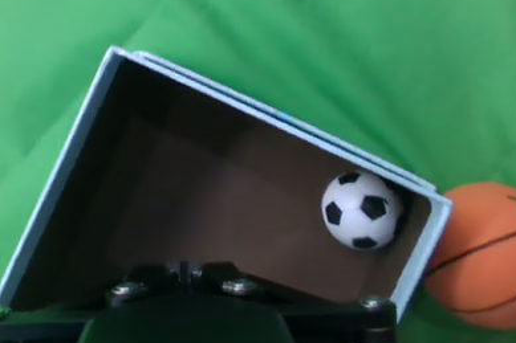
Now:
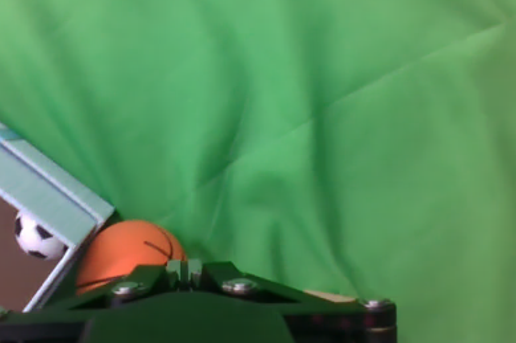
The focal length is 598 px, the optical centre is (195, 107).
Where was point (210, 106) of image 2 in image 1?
[512, 38]
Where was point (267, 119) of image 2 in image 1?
out of view
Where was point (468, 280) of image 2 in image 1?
out of view
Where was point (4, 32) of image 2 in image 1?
[250, 12]
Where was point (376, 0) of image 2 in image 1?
out of view
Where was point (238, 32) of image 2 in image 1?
out of view
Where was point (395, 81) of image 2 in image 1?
out of view
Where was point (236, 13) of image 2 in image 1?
out of view
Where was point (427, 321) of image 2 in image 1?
out of view
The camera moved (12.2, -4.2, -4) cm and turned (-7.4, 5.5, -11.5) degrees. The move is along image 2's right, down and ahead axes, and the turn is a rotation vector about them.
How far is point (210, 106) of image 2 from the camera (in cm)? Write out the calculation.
Match in image 1: (512, 38)
Lens distortion: small
Without the rotation = (512, 38) rotated by (7.4, -5.5, 11.5) degrees = (461, 21)
Disparity in x = 461 - 210 = 251 px
Pixels from centre = 461 - 195 = 266 px
Depth = (focal length * move right - pixels from centre * move ahead) / disparity = (598 * 12.2 - 266 * (-4)) / 251 = (7295.6 - (-1064)) / 251 = 8359.6 / 251 = 33.3 cm
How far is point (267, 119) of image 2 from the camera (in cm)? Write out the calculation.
Match in image 1: out of view, so can't triangulate
Estimated depth ≈ 33.2 cm
